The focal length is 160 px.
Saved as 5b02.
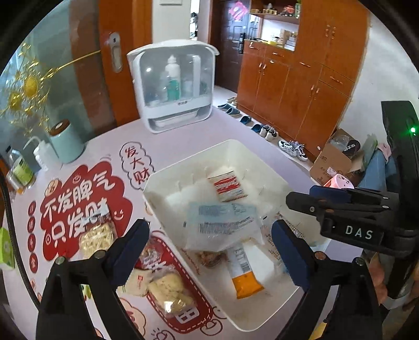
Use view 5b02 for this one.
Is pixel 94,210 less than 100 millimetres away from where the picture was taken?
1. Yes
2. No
2
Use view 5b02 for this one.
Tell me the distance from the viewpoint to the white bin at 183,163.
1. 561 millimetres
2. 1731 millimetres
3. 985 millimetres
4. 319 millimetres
4
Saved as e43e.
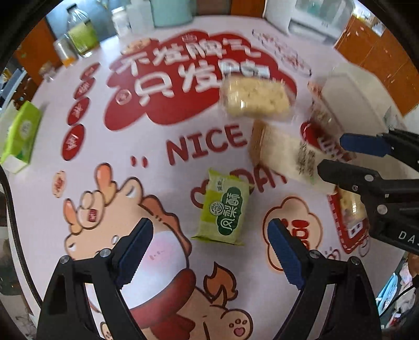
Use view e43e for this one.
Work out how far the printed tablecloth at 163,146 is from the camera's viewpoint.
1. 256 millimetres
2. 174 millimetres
2
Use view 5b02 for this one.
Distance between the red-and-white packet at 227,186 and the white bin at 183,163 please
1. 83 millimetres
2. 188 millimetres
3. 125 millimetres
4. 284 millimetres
3
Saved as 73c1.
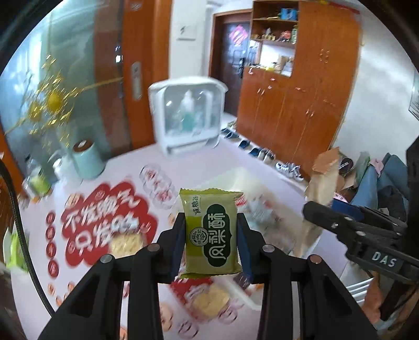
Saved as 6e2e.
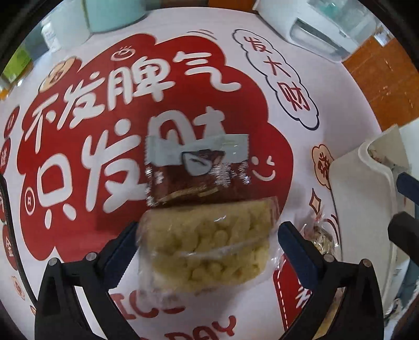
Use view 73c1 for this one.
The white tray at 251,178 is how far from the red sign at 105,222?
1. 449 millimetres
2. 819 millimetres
1
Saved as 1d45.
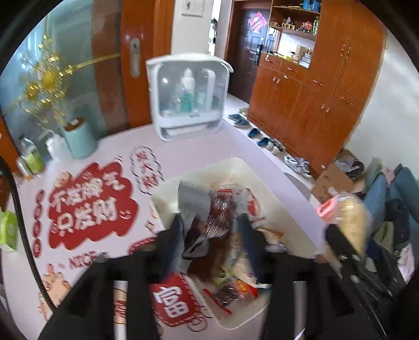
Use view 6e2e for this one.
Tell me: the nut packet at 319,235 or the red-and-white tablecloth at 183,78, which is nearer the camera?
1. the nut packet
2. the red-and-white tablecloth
1
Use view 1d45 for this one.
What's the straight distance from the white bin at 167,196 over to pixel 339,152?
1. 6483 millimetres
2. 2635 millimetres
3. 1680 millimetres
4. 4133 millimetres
3
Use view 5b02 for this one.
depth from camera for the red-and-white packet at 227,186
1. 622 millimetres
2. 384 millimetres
2
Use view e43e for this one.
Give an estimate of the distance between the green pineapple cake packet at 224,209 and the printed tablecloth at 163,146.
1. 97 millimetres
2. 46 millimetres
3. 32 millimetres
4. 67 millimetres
1
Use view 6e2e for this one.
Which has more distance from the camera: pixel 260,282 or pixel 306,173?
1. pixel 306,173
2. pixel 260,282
1
